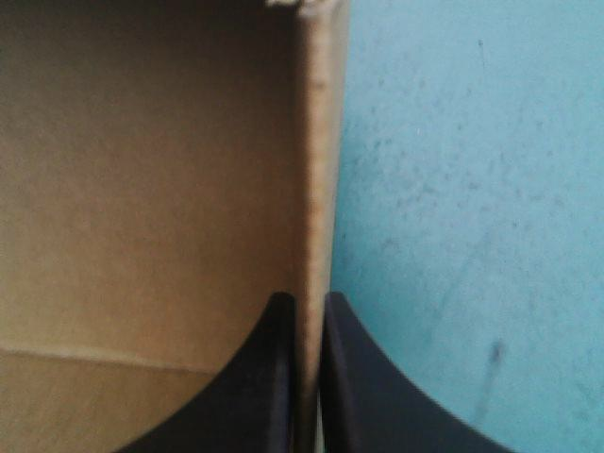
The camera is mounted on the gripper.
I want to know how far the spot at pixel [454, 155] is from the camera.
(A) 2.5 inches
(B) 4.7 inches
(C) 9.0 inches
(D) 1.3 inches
(C)
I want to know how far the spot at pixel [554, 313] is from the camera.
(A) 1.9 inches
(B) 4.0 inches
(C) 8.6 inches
(C)
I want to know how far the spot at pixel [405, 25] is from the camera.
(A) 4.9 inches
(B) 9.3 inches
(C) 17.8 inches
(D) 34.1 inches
(B)
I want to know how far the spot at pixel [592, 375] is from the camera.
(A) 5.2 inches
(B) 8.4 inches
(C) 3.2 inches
(B)
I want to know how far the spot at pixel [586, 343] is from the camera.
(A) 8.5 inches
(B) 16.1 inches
(A)
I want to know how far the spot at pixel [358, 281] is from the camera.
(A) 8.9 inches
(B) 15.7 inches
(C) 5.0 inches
(A)
